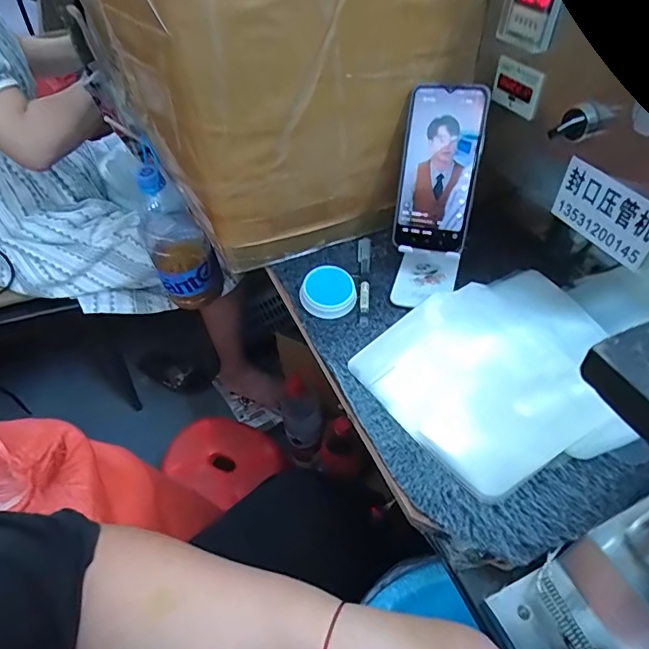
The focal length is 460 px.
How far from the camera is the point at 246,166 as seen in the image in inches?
18.80

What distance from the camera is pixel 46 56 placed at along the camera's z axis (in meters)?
1.008

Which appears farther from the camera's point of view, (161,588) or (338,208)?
(338,208)

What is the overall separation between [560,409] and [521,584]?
0.142 m

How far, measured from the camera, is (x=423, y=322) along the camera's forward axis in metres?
0.476

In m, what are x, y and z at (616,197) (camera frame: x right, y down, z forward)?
(0.246, -0.107, 0.391)

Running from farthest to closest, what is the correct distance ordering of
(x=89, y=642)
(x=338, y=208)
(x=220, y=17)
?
(x=338, y=208), (x=220, y=17), (x=89, y=642)

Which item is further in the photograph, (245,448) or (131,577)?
(245,448)

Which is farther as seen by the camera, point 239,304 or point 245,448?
point 239,304

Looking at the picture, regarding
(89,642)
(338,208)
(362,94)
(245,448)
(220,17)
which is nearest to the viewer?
(89,642)

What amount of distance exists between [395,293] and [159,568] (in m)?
0.345

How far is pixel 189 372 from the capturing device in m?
1.266

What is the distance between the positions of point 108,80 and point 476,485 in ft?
1.940

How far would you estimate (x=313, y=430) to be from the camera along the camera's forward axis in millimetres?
1001

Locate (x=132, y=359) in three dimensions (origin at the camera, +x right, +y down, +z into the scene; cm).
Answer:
(-50.8, 9.2, 122.8)

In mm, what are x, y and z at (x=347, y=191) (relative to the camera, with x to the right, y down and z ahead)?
(27, -156, 544)

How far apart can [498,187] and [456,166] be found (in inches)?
8.20

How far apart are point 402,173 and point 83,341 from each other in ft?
2.964

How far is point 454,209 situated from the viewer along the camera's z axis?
0.482 meters

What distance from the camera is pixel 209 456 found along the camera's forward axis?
998mm

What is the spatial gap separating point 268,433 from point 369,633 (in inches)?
35.88

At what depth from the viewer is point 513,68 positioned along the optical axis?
43.5cm

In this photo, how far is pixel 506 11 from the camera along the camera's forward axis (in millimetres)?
408
